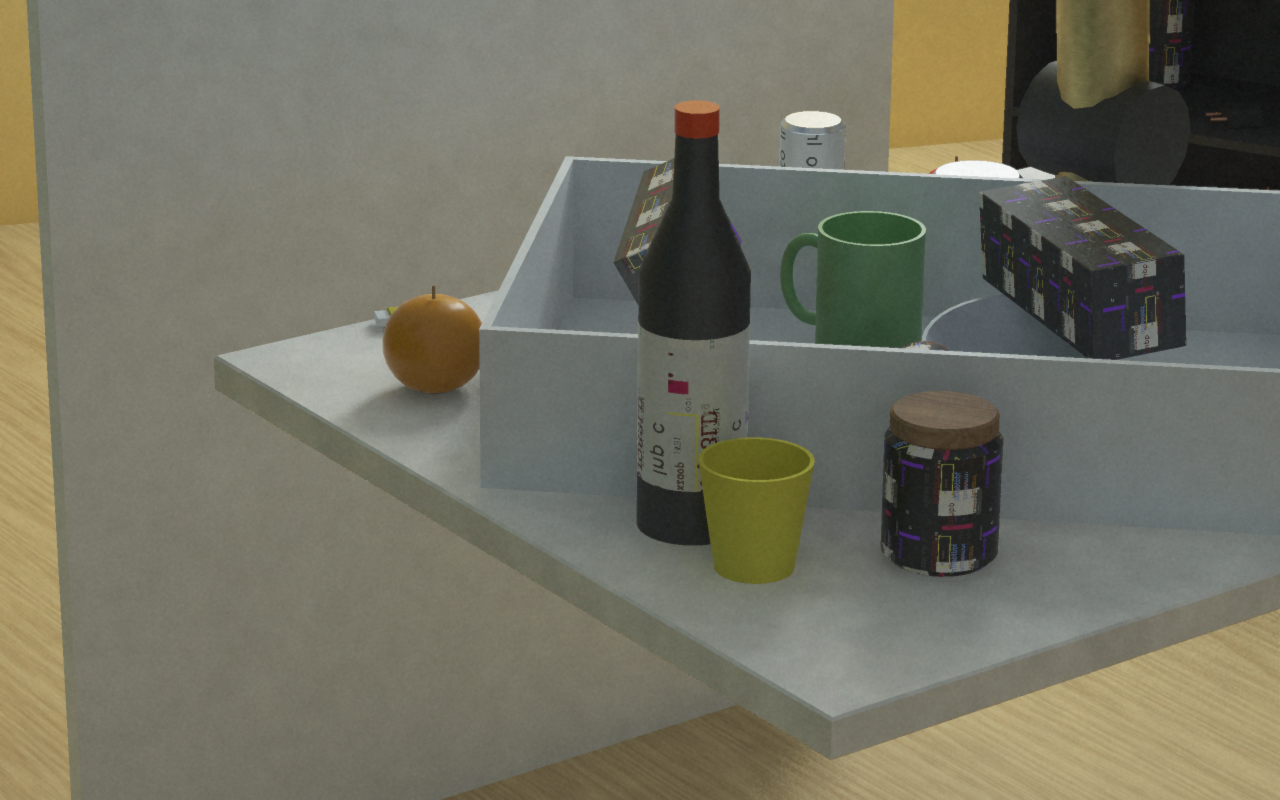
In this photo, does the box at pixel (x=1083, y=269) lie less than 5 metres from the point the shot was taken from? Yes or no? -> Yes.
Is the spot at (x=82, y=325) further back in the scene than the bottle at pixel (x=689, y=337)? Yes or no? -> Yes.
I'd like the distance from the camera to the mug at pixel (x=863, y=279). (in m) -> The depth is 2.74 metres.
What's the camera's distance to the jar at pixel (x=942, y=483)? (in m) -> Looks like 2.41 metres.
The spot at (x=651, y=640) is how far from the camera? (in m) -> I'd say 2.39 metres.
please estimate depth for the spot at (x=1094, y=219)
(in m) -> The depth is 2.68 metres.
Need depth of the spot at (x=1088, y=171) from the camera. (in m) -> Roughly 2.90 metres from the viewpoint.
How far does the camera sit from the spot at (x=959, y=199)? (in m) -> Looks like 2.86 metres.
